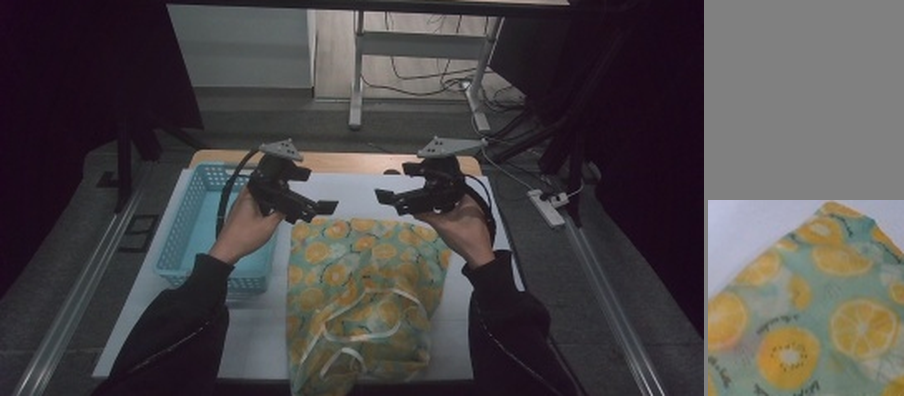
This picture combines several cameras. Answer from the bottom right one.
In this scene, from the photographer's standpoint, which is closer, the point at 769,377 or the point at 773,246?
the point at 769,377

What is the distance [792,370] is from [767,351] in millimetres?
24

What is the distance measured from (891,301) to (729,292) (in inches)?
4.78

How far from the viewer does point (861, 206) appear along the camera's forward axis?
456 millimetres

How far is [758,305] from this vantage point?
1.017ft

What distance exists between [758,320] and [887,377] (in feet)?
0.329

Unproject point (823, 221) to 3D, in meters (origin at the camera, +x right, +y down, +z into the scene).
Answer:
(0.016, -0.073, 0.398)

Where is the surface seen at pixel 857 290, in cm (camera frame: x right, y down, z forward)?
(3.7, -0.6, 30.9)

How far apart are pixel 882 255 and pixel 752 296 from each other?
138mm

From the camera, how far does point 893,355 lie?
27.8 cm

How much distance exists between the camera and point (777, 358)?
0.296 meters

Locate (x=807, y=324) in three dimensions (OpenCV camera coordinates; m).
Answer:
(0.001, 0.019, 0.301)

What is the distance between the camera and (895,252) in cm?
41.2

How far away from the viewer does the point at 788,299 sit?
0.315m

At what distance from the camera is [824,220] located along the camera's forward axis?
40.0cm

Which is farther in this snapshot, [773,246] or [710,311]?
[773,246]

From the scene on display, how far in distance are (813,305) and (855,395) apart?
73mm

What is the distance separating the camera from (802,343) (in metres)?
0.295

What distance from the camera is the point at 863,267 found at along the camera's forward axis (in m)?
0.321

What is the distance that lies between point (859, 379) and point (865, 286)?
7.2cm
